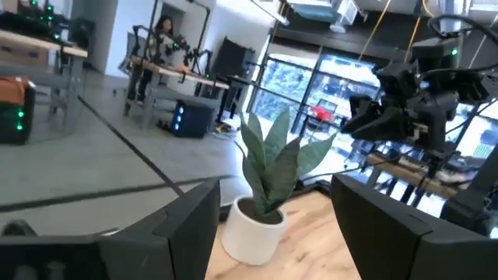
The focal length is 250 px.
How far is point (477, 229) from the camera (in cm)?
57.0
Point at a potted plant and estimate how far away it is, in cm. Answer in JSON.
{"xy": [277, 162], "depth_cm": 33.2}
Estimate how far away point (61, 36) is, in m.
2.43
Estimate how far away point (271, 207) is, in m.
0.40
